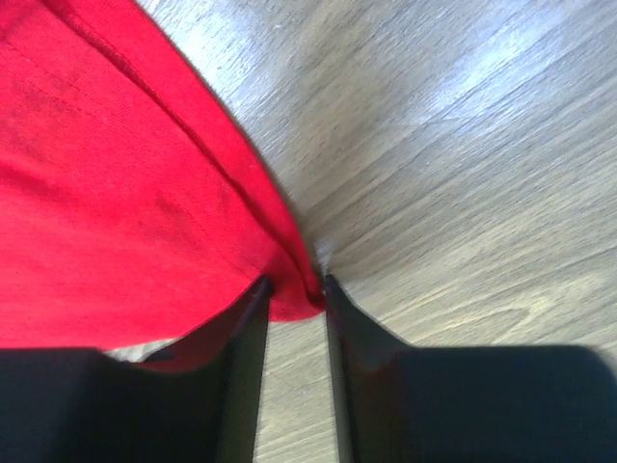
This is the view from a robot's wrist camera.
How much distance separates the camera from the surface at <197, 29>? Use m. Somewhere near 0.104 m.
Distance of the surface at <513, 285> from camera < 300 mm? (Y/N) Y
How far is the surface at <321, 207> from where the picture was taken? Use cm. Its depth is about 13.2 cm.
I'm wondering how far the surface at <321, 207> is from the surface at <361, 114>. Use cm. My estimate is 3.5 cm.
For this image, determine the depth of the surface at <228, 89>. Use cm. Depth: 11.2 cm.
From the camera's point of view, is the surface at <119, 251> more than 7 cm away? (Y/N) Y
